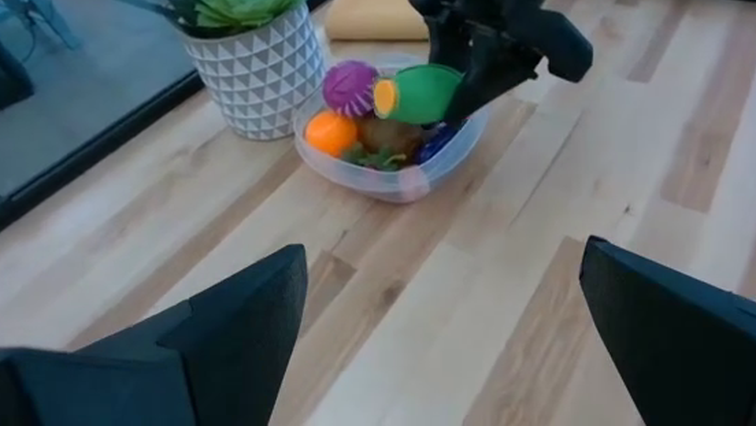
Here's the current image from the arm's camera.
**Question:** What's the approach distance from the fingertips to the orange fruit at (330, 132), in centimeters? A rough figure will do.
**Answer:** It's 31 cm.

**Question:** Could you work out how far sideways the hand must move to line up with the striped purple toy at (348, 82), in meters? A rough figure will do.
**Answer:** My estimate is 0.06 m to the left.

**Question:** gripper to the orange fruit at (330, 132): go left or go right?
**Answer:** Hmm, left.

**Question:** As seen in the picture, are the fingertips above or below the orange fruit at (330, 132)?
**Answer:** In the picture, the fingertips are below the orange fruit at (330, 132).

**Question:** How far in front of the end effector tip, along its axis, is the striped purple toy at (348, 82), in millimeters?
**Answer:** 314 mm in the pointing direction.

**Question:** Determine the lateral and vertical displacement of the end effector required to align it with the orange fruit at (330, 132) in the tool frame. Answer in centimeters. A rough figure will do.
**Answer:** Go 8 cm to the left and 4 cm down.

